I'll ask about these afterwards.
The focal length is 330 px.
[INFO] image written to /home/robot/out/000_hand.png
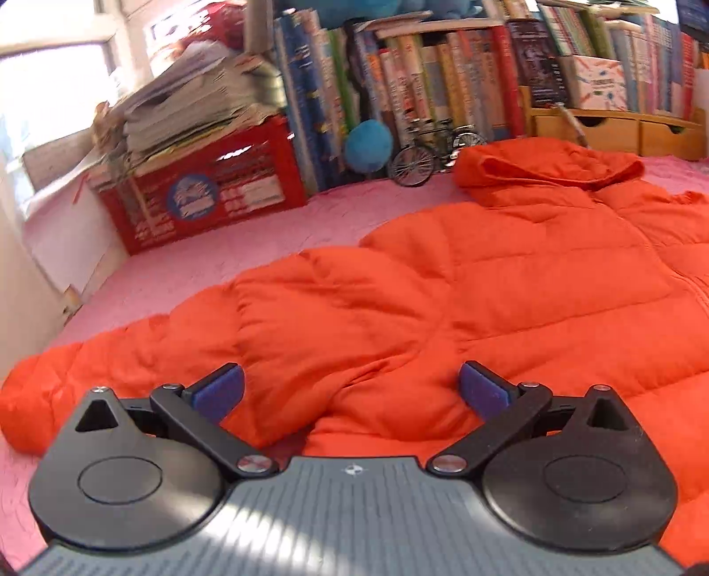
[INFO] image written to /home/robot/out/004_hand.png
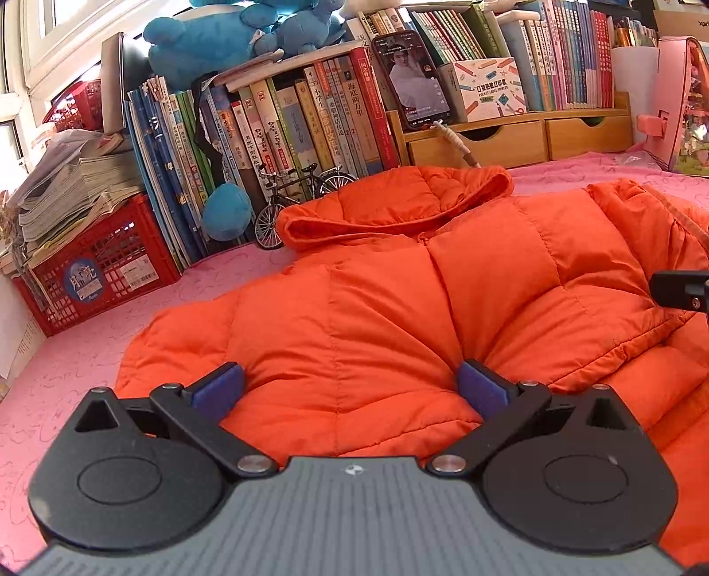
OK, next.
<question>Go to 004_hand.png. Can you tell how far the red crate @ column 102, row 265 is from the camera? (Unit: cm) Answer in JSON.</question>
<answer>{"answer_cm": 40.6}</answer>
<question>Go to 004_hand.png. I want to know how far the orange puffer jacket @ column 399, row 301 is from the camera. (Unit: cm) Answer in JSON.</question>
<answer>{"answer_cm": 15.7}</answer>
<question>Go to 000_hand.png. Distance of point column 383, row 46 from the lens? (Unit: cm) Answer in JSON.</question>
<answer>{"answer_cm": 39.0}</answer>
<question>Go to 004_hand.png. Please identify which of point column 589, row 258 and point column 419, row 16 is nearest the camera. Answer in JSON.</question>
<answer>{"answer": "point column 589, row 258"}</answer>
